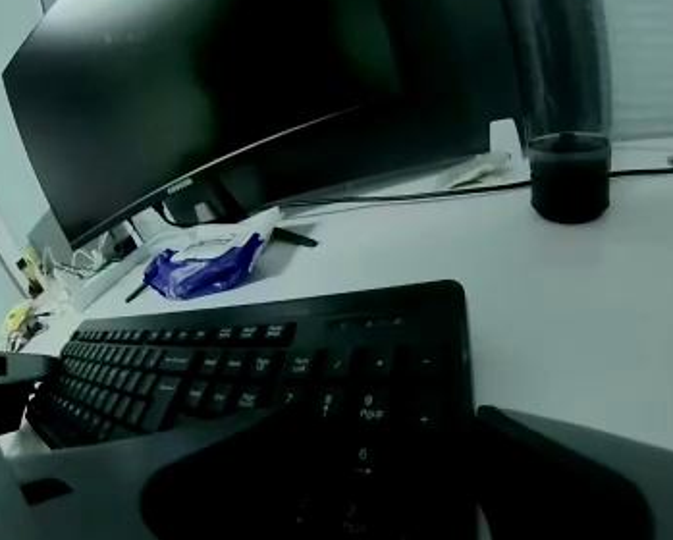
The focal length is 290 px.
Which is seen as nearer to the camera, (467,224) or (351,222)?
(467,224)

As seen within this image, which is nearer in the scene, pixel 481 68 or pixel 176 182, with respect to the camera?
pixel 481 68

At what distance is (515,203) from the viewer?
0.799 ft

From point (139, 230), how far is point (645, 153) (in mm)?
999

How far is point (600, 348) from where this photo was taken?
109mm

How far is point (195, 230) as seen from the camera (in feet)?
1.379

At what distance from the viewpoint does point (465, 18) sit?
0.263 m

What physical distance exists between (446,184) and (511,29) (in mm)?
192

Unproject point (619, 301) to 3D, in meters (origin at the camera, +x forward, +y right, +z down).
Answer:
(0.121, 0.162, 0.019)

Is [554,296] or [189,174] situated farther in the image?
[189,174]

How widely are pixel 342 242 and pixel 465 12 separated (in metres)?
0.318

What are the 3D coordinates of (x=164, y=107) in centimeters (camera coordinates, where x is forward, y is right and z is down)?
(31.9, -21.8, -19.8)

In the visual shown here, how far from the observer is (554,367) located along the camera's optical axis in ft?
0.380

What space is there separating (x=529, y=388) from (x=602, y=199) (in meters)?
0.174

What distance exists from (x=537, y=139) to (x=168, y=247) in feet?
2.131

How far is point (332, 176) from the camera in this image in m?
0.451

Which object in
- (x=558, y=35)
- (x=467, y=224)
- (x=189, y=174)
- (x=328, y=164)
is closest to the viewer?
(x=558, y=35)

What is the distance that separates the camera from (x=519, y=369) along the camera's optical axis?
125mm

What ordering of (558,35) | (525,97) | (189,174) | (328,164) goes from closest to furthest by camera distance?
1. (558,35)
2. (525,97)
3. (189,174)
4. (328,164)

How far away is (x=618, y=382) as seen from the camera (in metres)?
0.092

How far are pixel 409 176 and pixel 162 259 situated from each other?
13.74 inches

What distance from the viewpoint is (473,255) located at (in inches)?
8.28

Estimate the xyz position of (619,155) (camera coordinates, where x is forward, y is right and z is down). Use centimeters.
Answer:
(24.6, 34.7, -14.7)
